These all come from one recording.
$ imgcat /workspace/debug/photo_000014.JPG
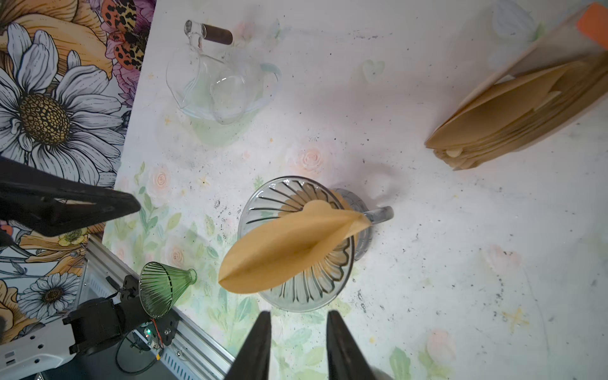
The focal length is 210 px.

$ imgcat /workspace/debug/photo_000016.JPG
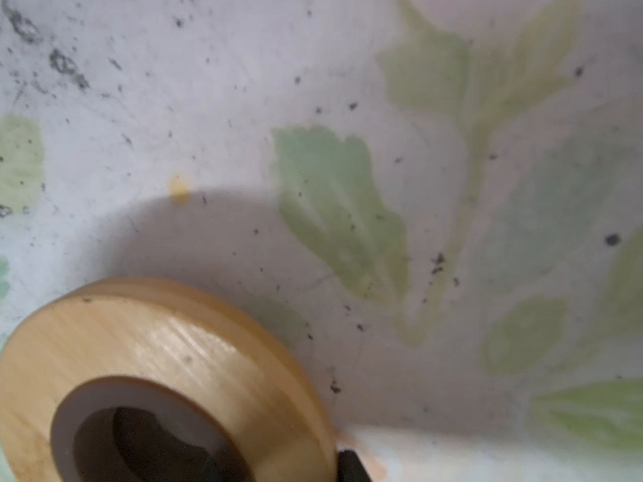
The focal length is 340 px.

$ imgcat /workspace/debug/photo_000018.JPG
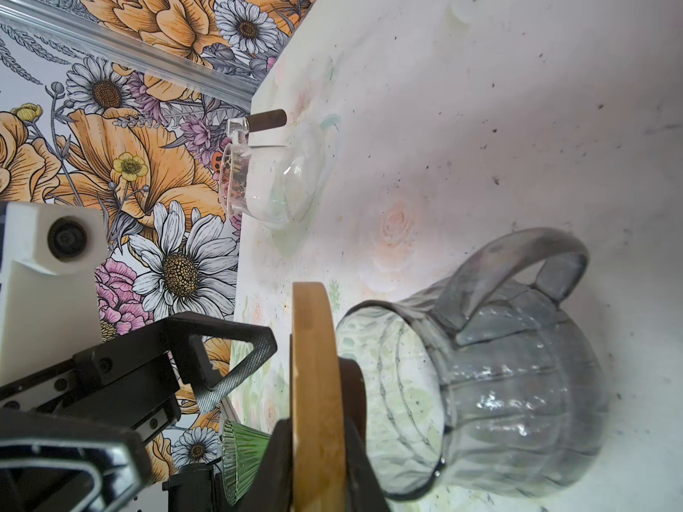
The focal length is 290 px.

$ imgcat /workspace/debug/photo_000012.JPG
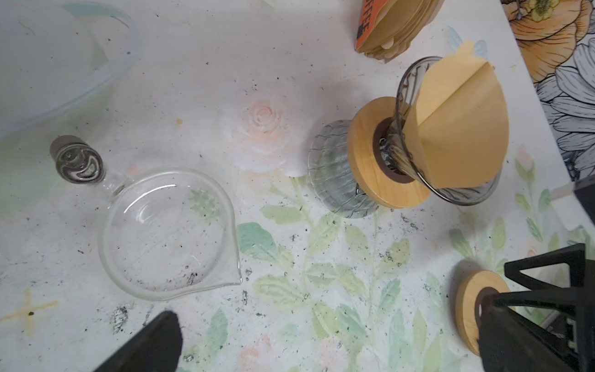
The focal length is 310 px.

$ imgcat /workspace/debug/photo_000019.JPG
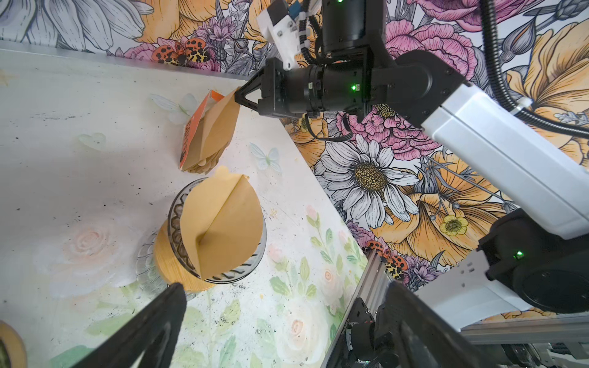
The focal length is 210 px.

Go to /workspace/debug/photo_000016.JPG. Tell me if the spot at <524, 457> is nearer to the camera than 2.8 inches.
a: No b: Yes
a
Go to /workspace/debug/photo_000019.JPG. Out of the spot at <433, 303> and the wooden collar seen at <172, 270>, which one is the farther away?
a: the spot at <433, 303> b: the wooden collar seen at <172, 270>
a
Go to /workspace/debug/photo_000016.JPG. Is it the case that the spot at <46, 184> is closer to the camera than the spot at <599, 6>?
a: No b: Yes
a
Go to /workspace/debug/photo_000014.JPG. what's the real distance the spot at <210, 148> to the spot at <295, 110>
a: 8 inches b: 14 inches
a
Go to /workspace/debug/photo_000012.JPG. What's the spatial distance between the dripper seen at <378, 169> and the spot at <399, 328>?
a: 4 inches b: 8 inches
b
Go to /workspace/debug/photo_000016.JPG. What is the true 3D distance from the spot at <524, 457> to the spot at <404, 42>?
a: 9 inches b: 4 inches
b
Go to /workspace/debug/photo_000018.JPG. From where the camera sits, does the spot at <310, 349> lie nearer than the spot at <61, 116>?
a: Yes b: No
a
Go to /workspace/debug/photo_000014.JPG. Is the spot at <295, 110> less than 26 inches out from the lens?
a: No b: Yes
b
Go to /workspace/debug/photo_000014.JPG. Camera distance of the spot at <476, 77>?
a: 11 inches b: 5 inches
a
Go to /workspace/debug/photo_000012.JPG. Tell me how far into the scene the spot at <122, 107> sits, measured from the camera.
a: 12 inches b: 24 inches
a
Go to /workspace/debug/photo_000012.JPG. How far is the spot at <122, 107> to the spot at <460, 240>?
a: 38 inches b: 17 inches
b
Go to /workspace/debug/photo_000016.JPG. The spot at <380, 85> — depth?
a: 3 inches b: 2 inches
a
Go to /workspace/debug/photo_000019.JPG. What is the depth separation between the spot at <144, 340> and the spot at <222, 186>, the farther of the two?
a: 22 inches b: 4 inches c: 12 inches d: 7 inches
d
